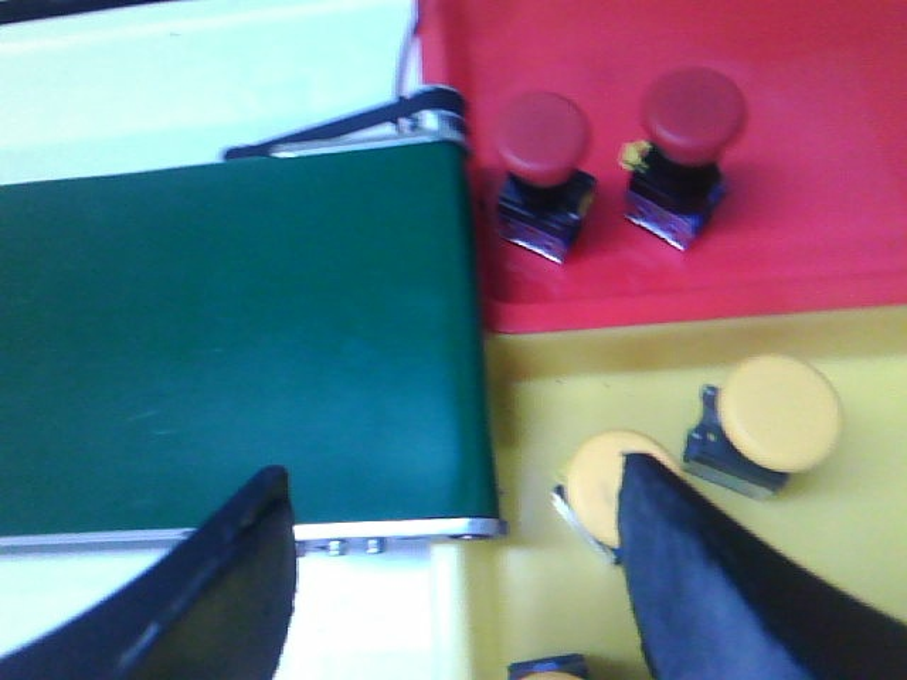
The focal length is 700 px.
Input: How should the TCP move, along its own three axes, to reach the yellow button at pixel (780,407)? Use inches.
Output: 4.1in right, then 1.4in down, then 4.3in forward
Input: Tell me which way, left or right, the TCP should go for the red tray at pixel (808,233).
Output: Right
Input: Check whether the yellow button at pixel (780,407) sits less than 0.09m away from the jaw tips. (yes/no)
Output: No
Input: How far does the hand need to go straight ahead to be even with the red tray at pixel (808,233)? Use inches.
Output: 9.0in
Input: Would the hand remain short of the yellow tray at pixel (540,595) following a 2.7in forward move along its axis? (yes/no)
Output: Yes
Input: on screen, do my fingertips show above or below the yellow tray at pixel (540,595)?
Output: Above
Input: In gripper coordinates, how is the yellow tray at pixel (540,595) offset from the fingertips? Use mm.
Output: 34mm right, then 135mm down, then 134mm forward
